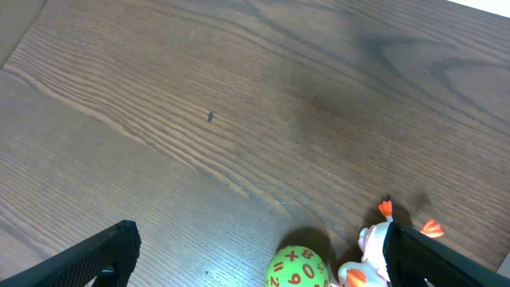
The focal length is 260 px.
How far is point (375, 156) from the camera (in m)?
0.32
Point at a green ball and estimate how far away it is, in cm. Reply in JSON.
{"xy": [296, 269], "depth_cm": 25.1}
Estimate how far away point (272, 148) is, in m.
0.34
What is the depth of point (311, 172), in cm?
32.4
